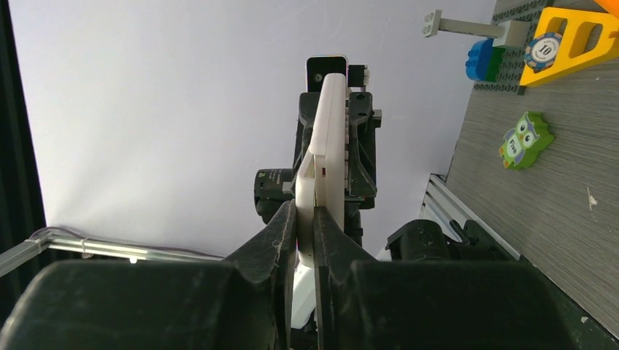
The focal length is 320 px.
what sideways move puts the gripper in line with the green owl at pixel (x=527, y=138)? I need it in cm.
27.2 right
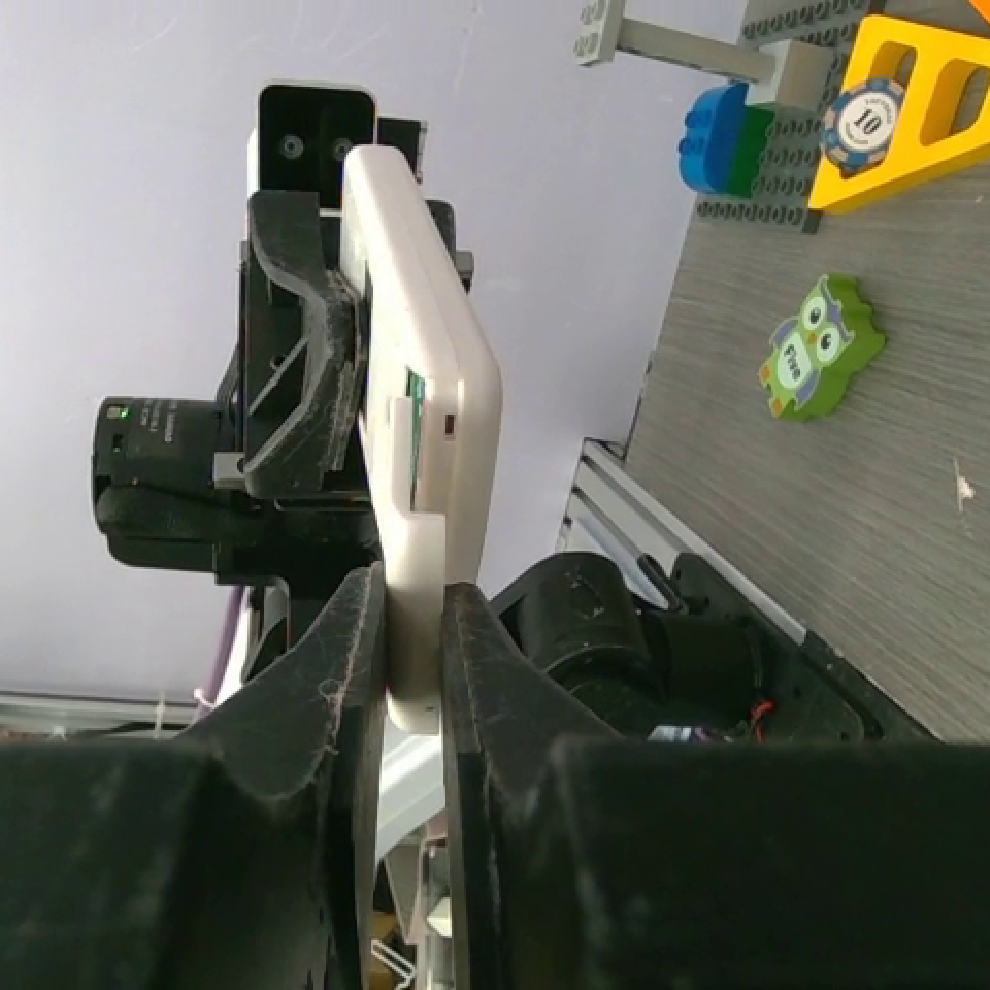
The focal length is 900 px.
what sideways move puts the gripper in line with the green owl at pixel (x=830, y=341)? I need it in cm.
20.1 right
